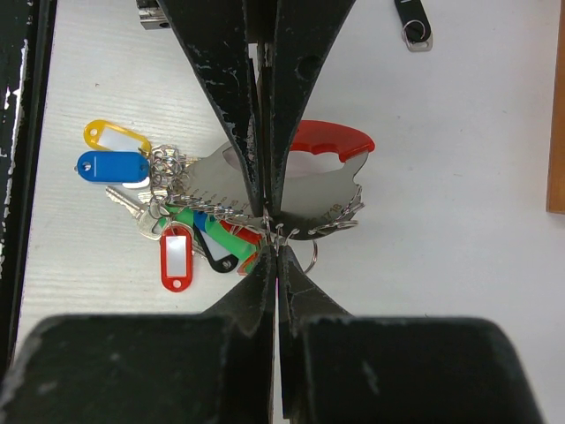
<question>If the red handle at (316, 137) were picked up and set down at the red tag at (175, 240), which way would it have moved across the image: left or right?</question>
<answer>left</answer>
<question>Is the width of the red tag at (175, 240) greater than 1.3 inches? (yes/no)</question>
<answer>No</answer>
<question>with the red handle at (316, 137) as reference, is the red tag at (175, 240) up or down in the image</question>
<answer>down</answer>
